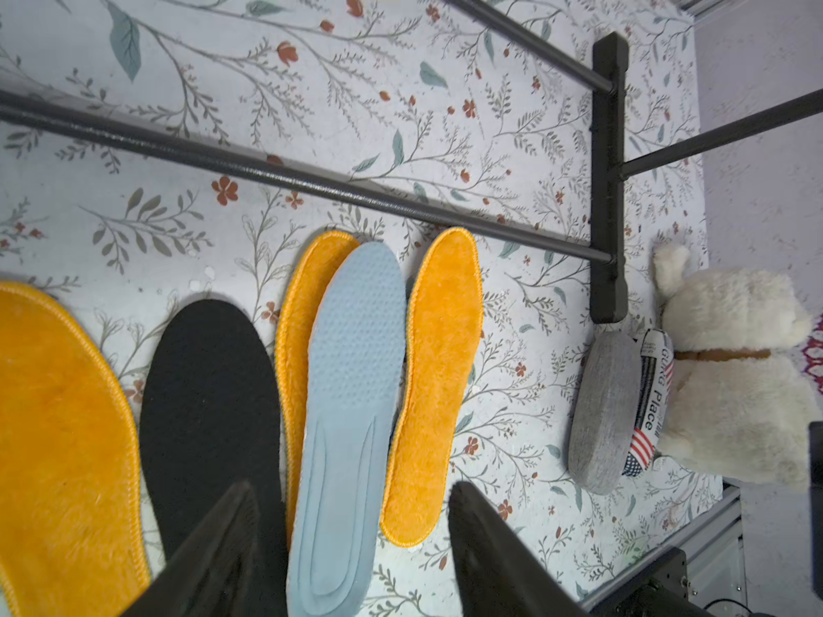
Which way and how far, horizontally and vertically, to line the fingers up with the yellow-edged insole @ x=331, y=247, in meters? Return JSON. Use signs: + is right and up.
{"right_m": -0.021, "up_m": 0.013}

What's the along-axis gap between the gripper tips and the yellow-edged insole @ x=331, y=247, in meters? Return JSON.
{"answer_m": 0.172}

I need the approach-axis distance from the fingertips to the yellow insole @ x=444, y=324. Give it in meters. Return JSON.
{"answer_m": 0.183}

